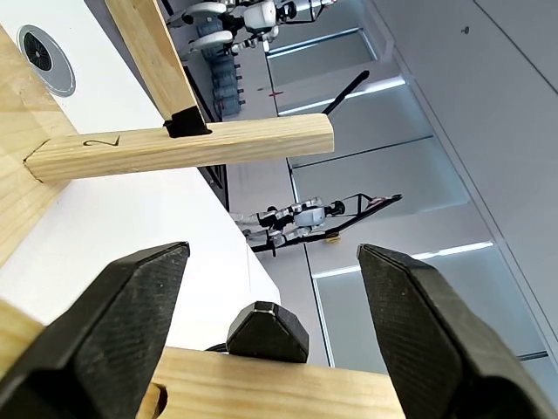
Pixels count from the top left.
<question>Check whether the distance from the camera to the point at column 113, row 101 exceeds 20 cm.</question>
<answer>yes</answer>
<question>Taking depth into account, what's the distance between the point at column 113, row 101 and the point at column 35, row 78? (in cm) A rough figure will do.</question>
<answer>11 cm</answer>
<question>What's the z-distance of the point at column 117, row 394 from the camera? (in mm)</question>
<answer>61 mm</answer>
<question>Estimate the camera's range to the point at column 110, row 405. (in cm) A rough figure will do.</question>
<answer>6 cm</answer>
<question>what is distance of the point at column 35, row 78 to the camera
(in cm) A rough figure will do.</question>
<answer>22 cm</answer>
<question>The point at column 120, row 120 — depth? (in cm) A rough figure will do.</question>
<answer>33 cm</answer>
